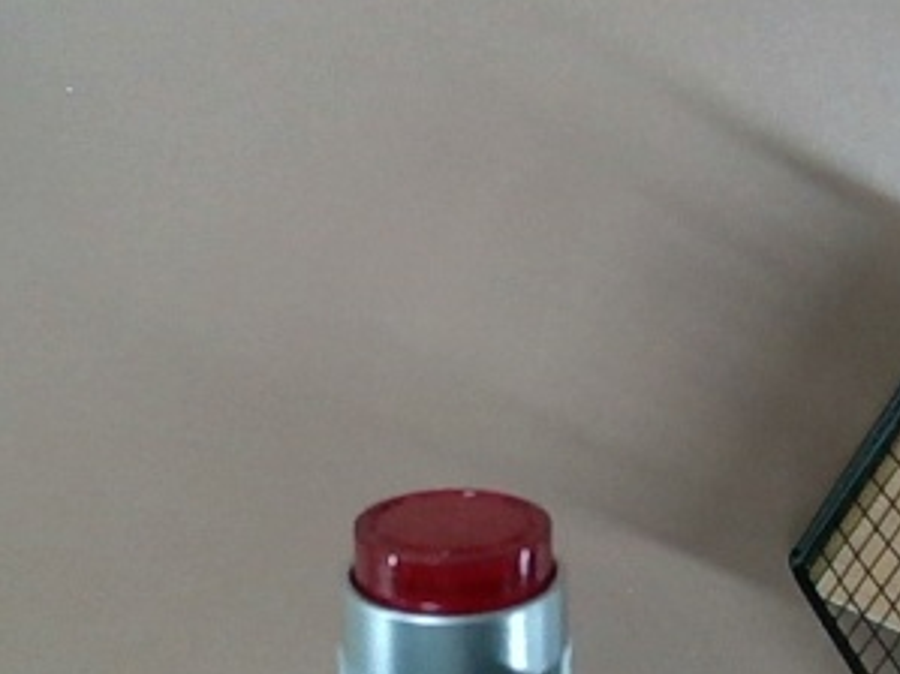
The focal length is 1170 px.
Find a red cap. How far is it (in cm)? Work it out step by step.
Pixel: (453, 549)
Edges: (356, 553), (552, 553)
Size in pixels = 552 − 356 = 196 px
Real size ≈ 2.3 cm
Distance from the camera = focal length × real size ÷ size in pixels = 1170 × 2.3 ÷ 196 = 13.7 cm
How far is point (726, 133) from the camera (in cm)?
44.3
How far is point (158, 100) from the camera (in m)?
0.422
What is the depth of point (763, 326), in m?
0.471
